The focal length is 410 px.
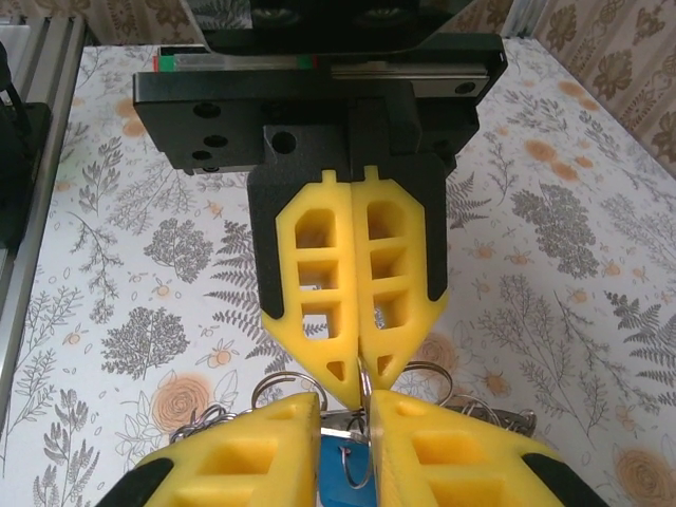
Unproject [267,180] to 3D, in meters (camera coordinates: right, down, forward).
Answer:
(-0.018, -0.018, 0.101)

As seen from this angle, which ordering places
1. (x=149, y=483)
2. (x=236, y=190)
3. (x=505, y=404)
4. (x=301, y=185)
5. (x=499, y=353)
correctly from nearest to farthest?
(x=149, y=483)
(x=301, y=185)
(x=505, y=404)
(x=499, y=353)
(x=236, y=190)

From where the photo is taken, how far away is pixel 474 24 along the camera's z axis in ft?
2.448

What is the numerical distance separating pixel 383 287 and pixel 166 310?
0.275 m

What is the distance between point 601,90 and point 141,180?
26.38 inches

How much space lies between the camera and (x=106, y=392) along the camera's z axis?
291mm

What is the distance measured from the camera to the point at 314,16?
7.7 centimetres

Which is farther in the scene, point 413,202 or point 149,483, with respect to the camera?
point 413,202

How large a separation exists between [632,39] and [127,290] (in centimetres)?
72.0

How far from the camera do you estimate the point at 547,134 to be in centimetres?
53.7

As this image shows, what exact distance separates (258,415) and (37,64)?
62.7cm

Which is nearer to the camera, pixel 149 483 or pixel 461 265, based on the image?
pixel 149 483

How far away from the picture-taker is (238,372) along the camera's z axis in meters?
0.311

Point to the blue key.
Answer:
(340, 476)

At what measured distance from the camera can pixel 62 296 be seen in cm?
33.1

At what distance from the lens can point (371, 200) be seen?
106 mm

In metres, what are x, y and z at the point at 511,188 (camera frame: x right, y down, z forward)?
(0.194, -0.073, 0.467)

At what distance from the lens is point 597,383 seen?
335 mm
